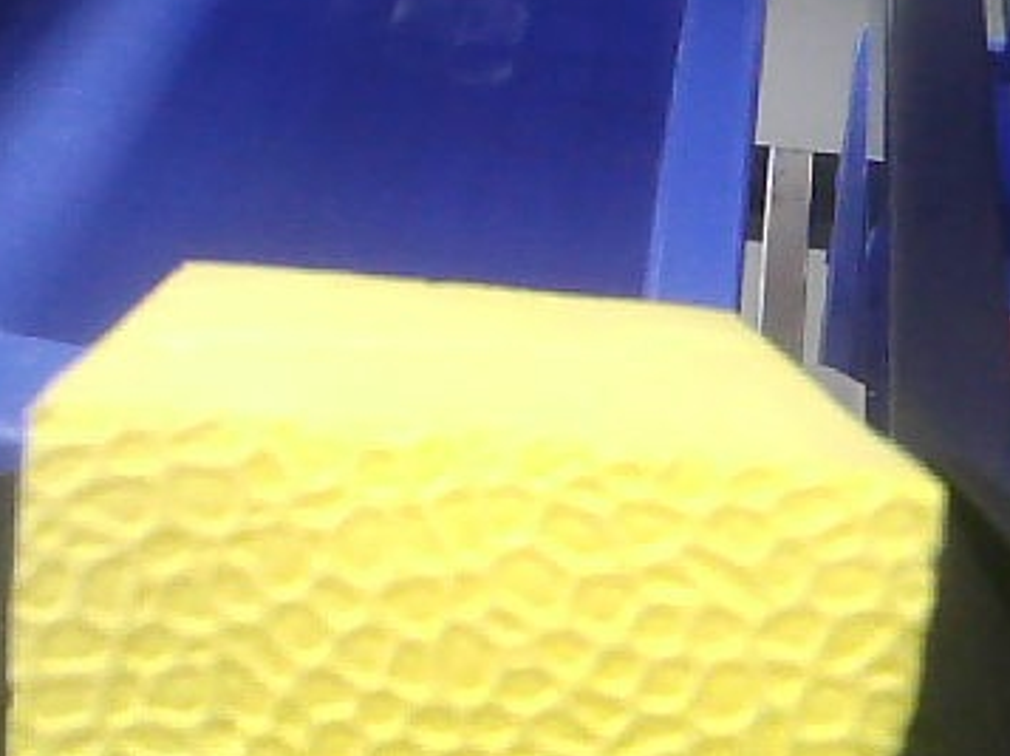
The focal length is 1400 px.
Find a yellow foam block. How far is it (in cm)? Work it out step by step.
Location: (473, 624)
Opposite edges: (12, 586), (935, 586)
Size in pixels = 935 − 12 = 923 px
Physical size ≈ 5.2 cm
Distance = focal length × physical size ÷ size in pixels = 1400 × 5.2 ÷ 923 = 7.9 cm
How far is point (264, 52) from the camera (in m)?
0.609
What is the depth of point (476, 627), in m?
0.078
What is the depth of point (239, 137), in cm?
57.1
